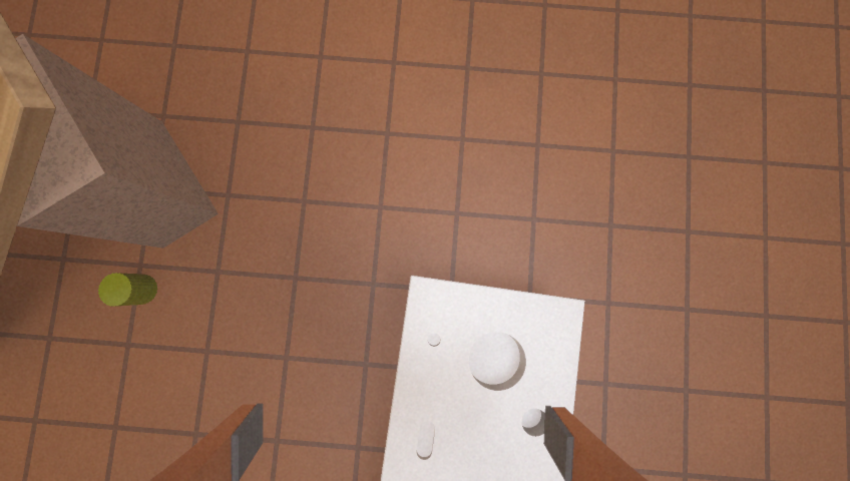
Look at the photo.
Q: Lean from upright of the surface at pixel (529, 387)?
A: Approx. 90 deg
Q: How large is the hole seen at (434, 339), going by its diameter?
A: Approx. 6 mm
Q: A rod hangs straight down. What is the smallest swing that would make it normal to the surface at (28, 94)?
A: Approx. 55 deg
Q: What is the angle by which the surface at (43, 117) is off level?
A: Approx. 90 deg
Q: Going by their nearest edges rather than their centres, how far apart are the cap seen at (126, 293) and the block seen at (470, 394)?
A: Approx. 141 mm
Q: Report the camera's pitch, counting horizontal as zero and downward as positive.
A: Approx. 84 deg
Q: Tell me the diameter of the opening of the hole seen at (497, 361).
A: Approx. 25 mm
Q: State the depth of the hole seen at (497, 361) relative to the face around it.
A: Approx. 12 mm
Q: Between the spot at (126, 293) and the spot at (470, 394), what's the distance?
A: Approx. 179 mm
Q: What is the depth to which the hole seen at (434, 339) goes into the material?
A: Approx. 4 mm
